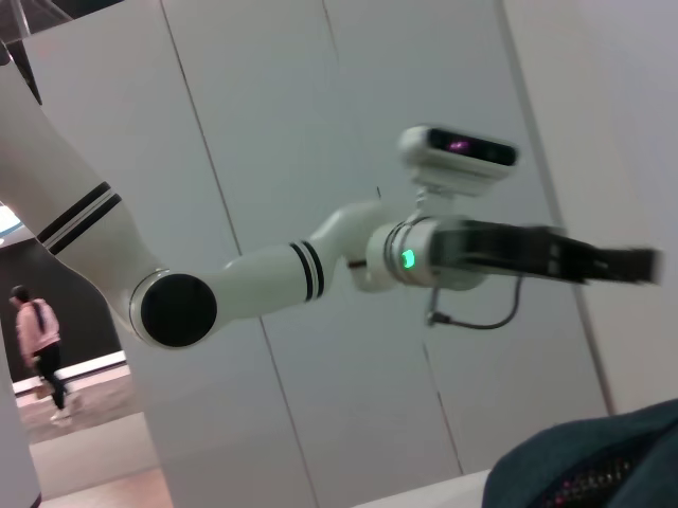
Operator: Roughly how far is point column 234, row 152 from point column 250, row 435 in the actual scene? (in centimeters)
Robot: I get 69.0 centimeters.
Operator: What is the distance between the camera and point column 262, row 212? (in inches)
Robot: 59.3 inches from the camera.
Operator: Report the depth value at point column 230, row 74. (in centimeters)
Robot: The camera is 145.2 centimeters from point column 230, row 74.
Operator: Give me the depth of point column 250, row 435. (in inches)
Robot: 62.5 inches or so.
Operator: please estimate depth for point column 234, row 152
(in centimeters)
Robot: Point column 234, row 152 sits about 148.6 centimeters away.
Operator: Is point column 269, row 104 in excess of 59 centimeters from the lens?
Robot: yes
